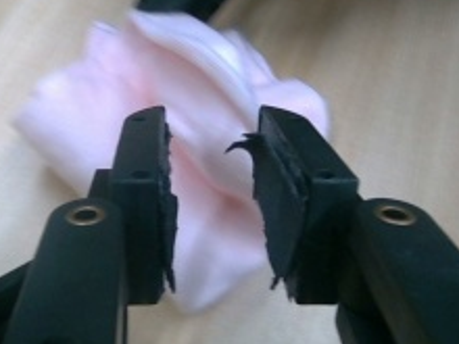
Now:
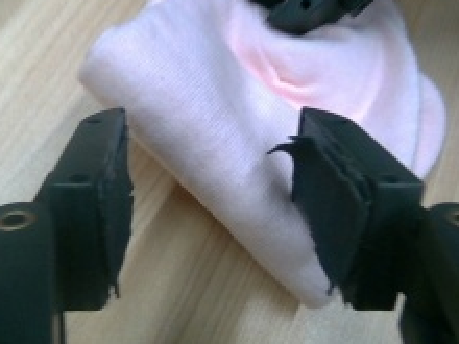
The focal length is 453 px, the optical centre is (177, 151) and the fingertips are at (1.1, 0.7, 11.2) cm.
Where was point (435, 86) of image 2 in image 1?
[315, 92]
